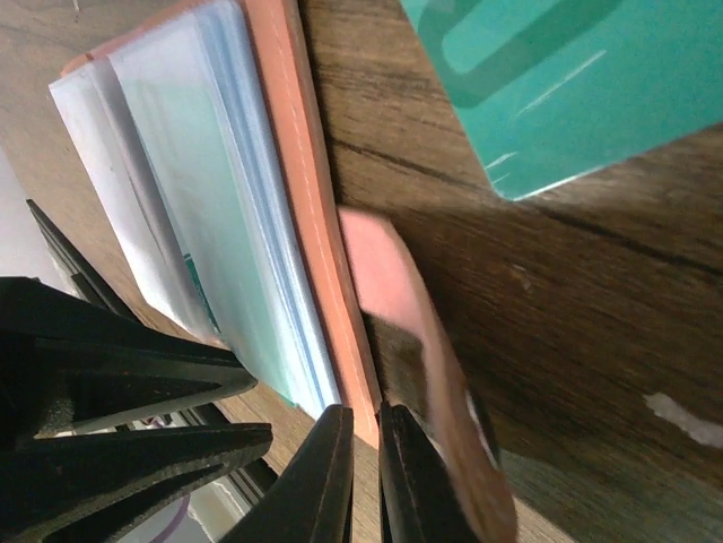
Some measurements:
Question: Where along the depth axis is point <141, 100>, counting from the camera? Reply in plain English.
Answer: From where the picture was taken, point <141, 100> is about 4.3 inches away.

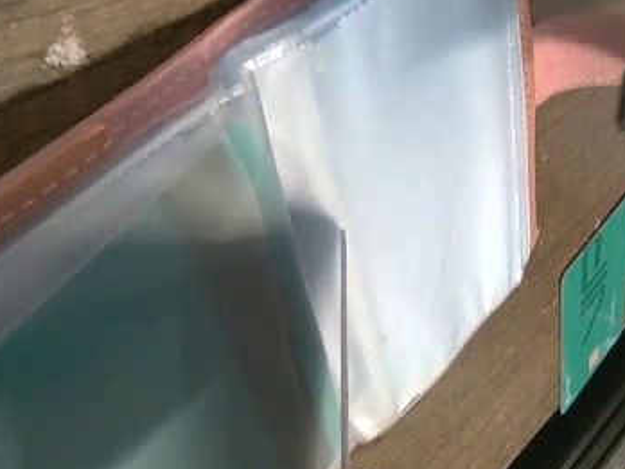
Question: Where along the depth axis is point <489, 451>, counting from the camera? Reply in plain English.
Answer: From where the picture was taken, point <489, 451> is about 9.5 inches away.

